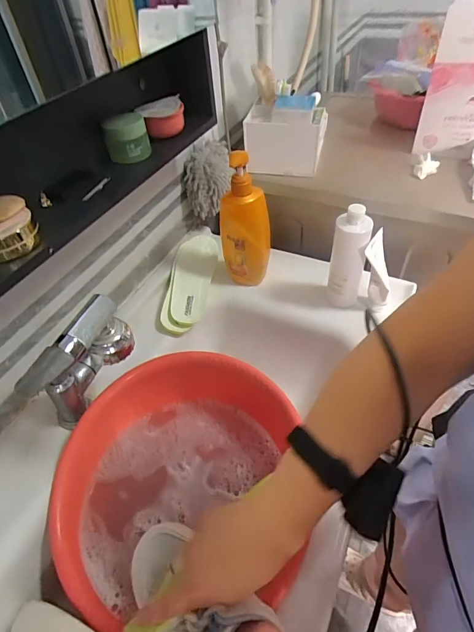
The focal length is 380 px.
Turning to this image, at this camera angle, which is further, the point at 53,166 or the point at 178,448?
the point at 178,448

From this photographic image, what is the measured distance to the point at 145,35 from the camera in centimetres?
92.0

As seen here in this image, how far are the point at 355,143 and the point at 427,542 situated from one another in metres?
0.845

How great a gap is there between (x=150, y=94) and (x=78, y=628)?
72.5 centimetres

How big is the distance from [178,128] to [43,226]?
0.278 meters

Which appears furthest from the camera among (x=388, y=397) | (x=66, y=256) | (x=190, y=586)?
(x=66, y=256)

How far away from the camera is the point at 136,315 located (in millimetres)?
753

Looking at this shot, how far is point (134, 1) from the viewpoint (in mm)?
2048

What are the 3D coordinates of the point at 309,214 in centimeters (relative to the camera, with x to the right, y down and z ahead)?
(16.2, -22.9, 84.8)

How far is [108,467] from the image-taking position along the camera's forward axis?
584 mm

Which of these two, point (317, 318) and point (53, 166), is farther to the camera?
point (317, 318)

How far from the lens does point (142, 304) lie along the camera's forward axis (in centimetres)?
76.1

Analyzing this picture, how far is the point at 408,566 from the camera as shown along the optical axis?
373mm

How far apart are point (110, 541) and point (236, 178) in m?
0.582

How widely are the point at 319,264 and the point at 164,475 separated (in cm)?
52.2

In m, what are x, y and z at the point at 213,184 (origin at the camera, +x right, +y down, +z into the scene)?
(-0.048, -0.273, 0.786)

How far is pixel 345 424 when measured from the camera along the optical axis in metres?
0.317

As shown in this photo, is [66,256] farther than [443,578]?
Yes

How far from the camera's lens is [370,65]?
5.179ft

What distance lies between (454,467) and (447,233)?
56.8 centimetres

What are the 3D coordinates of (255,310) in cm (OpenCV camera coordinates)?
(3.8, -1.2, 75.5)

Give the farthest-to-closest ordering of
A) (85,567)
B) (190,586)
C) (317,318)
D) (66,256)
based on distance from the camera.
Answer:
(317,318)
(66,256)
(85,567)
(190,586)

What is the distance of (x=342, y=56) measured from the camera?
4.544 feet
